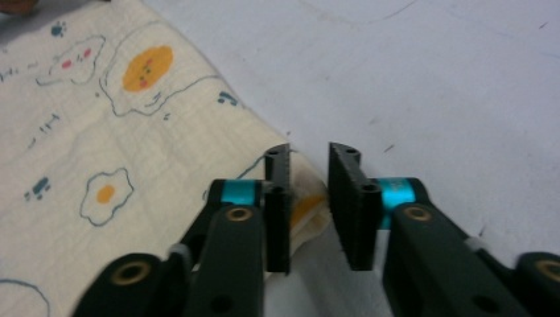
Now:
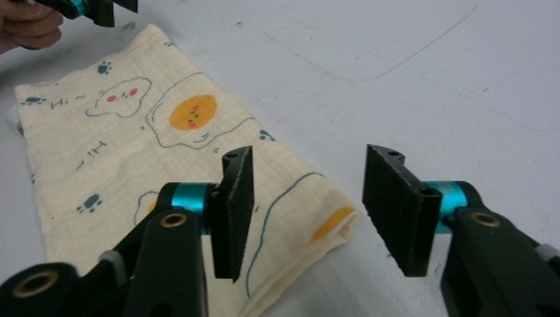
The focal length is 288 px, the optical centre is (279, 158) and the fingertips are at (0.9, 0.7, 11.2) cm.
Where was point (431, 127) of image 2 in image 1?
[458, 83]
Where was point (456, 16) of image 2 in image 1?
out of view
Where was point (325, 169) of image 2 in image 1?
[300, 141]
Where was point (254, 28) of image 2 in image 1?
out of view
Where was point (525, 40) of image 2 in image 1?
out of view
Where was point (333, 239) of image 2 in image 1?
[303, 232]
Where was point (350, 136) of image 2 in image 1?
[349, 98]
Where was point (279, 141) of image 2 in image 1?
[248, 107]
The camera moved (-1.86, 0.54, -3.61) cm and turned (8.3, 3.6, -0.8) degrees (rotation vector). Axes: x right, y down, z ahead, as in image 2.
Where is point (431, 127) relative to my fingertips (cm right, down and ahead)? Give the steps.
Match in image 1: (458, 83)
Lens distortion: small
With the camera's turn undone = (458, 83) rotated by (-8.3, -3.6, 0.8) degrees = (430, 130)
Parallax in y = 130 - 127 = 3 px, too small to triangulate
Estimated depth ≈ 16.4 cm
Right of the camera = (x - centre x) × depth / focal length = (431 - 279) × 16.4 / 288 = 8.7 cm
Down from the camera = (y - centre y) × depth / focal length = (127 - 158) × 16.4 / 288 = -1.8 cm
From the fingertips = (right, down, depth) - fingertips = (8.7, -1.8, 16.4) - (0.9, 0.7, 11.2) = (7.8, -2.5, 5.2) cm
If I closed now, would that point be between the fingertips? no
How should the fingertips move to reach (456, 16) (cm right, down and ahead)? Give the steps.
Match in image 1: out of view, so can't triangulate
Estimated depth ≈ 22.2 cm
Right of the camera ≈ 13.8 cm
Down from the camera ≈ -11.0 cm
From the fingertips = (right, down, depth) - fingertips = (13.8, -11.0, 22.2) - (0.9, 0.7, 11.2) = (12.9, -11.7, 11.0) cm
If I closed now, would that point be between the fingertips? no
